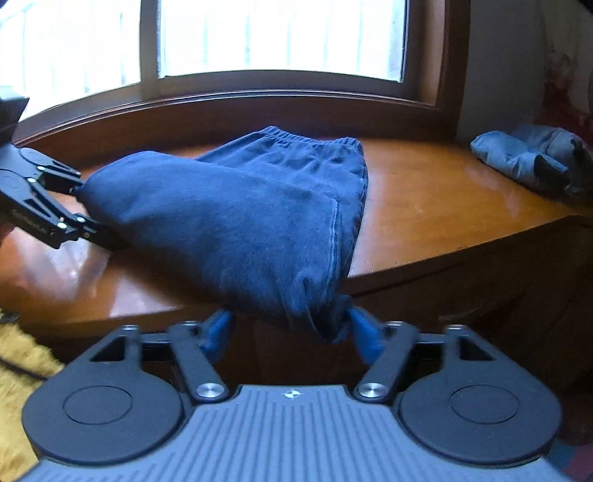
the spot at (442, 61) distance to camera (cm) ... 53
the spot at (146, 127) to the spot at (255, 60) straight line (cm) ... 31
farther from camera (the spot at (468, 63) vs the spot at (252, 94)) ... spot at (468, 63)
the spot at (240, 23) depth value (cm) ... 45
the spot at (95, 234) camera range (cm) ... 17
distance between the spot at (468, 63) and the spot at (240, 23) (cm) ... 63
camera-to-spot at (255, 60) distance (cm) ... 51
